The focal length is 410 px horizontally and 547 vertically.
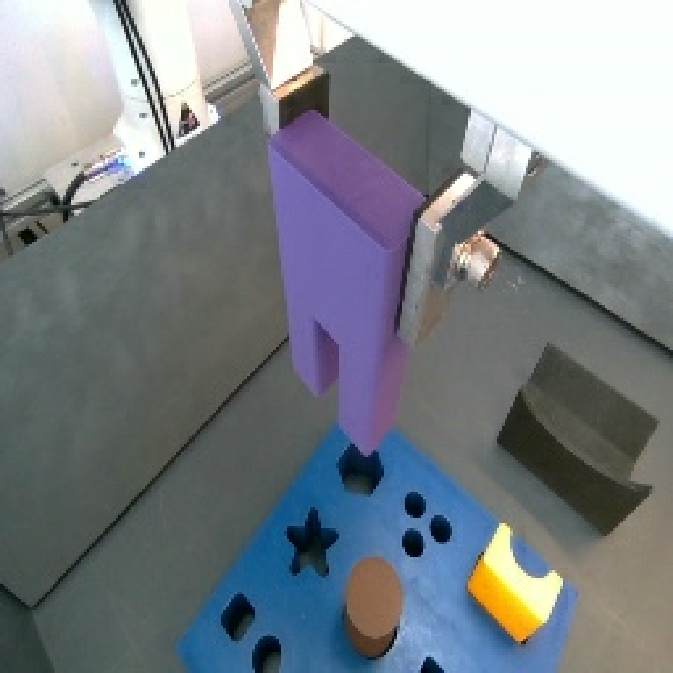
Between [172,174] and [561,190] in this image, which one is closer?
[172,174]

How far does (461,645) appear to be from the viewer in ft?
1.03

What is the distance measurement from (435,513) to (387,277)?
0.945 feet

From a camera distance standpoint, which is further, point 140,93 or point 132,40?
point 140,93

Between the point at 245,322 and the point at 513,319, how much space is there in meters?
0.35

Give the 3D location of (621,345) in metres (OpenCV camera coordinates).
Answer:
(0.371, 0.006, 0.516)

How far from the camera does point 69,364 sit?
0.39m

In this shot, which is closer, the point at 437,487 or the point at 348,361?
the point at 348,361

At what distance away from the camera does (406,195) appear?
122 mm

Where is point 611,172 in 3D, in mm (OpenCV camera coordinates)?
(44, -19, 63)

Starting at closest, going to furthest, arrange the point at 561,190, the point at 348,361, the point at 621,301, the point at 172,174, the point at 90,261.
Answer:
1. the point at 348,361
2. the point at 90,261
3. the point at 172,174
4. the point at 621,301
5. the point at 561,190

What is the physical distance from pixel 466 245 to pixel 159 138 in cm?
56.5

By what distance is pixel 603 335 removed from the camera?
524mm

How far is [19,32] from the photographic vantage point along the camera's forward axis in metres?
0.69

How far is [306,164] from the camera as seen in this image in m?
0.13

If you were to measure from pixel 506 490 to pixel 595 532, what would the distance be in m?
0.09

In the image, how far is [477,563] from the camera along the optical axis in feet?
1.12

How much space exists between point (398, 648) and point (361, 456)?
0.13 m

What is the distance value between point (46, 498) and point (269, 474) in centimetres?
20.8

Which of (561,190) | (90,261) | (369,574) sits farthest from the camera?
(561,190)

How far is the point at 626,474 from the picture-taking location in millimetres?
423

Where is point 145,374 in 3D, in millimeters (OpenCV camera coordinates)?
(-191, 28, 429)

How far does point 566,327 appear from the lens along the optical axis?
20.96 inches
